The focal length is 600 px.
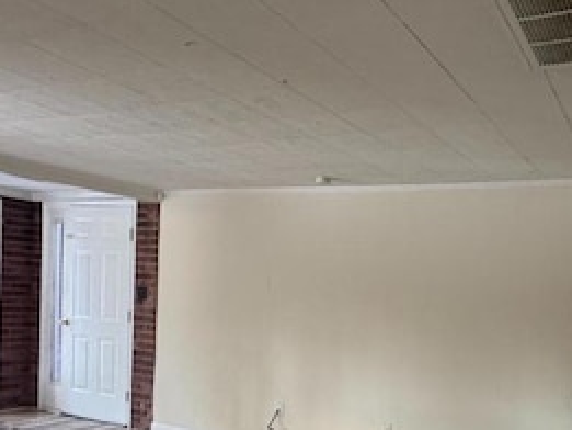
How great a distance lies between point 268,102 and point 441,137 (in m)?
0.93

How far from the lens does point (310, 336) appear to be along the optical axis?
16.6 feet

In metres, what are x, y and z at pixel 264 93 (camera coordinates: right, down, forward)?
(-0.06, -0.51, 2.89)

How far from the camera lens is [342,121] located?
3.19 metres

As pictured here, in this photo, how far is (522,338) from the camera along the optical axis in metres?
3.90

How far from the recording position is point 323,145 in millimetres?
3745

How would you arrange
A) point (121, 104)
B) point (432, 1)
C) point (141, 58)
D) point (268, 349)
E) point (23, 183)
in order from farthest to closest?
1. point (23, 183)
2. point (268, 349)
3. point (121, 104)
4. point (141, 58)
5. point (432, 1)

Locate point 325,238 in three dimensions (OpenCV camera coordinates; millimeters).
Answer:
(357, 215, 5072)

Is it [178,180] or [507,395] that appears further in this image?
[178,180]

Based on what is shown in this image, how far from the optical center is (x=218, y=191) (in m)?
5.81

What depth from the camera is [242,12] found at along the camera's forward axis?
7.00 feet

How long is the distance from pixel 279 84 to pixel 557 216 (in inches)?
87.9

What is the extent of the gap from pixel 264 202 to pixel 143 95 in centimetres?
247

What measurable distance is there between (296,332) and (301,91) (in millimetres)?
2792

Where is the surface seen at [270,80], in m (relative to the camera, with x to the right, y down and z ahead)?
(-0.03, -0.53, 2.72)

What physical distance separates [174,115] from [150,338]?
3284mm

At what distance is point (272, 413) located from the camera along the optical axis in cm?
517

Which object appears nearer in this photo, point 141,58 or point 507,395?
point 141,58

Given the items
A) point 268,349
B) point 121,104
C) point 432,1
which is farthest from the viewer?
point 268,349

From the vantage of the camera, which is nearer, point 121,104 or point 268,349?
point 121,104

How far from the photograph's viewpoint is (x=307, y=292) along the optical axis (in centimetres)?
512

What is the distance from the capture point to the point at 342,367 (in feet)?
15.7

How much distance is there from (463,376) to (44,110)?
303 cm
